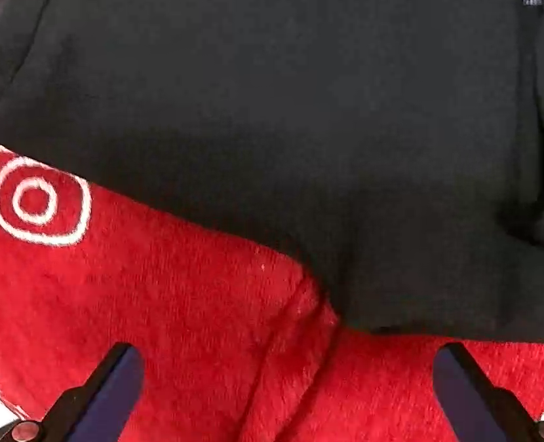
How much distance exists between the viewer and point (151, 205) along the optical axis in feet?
0.560

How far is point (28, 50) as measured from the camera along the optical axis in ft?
0.618

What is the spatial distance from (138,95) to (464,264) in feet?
0.513

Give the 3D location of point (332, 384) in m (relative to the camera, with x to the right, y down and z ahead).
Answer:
(0.027, 0.072, 0.168)

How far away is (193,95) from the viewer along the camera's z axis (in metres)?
0.169

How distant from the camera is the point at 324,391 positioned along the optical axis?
169 millimetres

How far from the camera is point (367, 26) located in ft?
0.519

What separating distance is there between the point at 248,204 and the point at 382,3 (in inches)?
4.27

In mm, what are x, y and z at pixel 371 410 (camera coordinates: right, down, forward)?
(43, 83, 159)

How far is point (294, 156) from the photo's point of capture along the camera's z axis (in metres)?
0.159

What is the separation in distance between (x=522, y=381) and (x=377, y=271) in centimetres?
8.0

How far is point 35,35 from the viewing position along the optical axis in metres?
0.188

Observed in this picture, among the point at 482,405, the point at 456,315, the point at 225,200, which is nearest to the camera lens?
the point at 482,405

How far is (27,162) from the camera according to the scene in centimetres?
19.9

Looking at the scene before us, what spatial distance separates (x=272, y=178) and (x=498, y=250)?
93 mm

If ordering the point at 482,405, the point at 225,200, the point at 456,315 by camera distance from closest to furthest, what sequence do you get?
the point at 482,405
the point at 456,315
the point at 225,200

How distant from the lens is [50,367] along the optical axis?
204 millimetres

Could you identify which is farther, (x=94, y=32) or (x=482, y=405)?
(x=94, y=32)

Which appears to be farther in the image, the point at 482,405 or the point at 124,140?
the point at 124,140

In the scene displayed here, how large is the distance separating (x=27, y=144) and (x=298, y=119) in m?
0.141

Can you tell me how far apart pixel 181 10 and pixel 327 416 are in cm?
20.3

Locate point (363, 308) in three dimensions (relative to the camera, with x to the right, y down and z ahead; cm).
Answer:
(3.5, 3.3, 14.8)

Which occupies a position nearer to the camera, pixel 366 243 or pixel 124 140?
pixel 366 243
